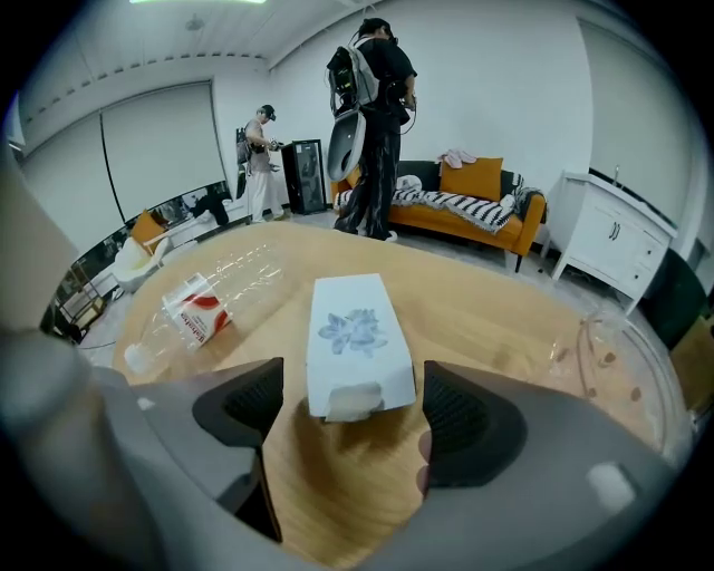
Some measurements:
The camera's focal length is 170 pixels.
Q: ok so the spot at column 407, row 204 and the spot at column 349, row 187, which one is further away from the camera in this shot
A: the spot at column 349, row 187
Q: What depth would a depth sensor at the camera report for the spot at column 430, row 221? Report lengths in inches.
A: 44.5 inches
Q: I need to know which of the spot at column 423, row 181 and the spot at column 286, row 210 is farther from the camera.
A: the spot at column 286, row 210
